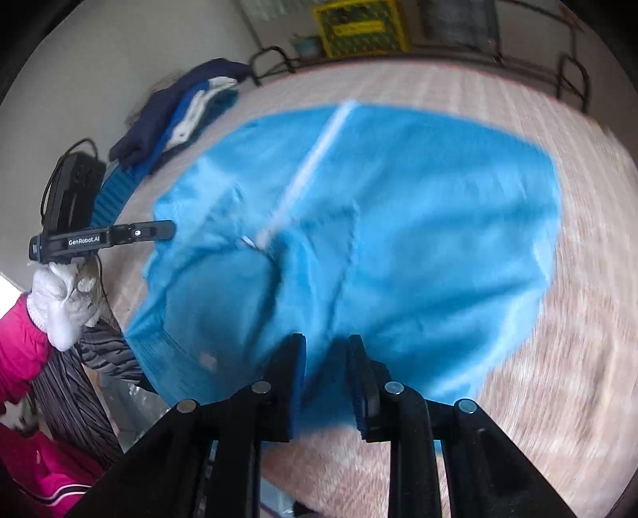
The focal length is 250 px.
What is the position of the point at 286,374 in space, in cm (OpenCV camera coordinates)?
(-1.3, 3.7, 8.5)

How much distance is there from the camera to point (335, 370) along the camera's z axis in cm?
12.7

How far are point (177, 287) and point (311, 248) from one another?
0.12 metres

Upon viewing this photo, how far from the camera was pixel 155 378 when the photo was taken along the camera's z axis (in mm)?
151

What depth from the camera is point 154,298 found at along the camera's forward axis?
18.1 centimetres

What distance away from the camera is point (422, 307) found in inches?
4.76

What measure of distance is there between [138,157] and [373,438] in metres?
0.61

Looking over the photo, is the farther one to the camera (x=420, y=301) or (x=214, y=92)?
(x=214, y=92)

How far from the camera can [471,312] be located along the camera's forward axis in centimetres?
10.9

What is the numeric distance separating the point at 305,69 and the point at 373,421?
1.29 meters

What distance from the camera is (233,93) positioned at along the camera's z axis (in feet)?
1.66

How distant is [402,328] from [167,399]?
174 millimetres

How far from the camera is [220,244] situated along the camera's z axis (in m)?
0.18

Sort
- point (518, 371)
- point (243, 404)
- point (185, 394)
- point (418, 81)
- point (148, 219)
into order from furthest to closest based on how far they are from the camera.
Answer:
point (148, 219), point (418, 81), point (185, 394), point (518, 371), point (243, 404)

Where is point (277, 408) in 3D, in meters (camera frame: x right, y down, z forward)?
(-0.014, 0.042, 0.068)

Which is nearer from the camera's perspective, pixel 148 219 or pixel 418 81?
pixel 418 81

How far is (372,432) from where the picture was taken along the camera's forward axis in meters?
0.06

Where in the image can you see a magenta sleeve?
[20, 351]
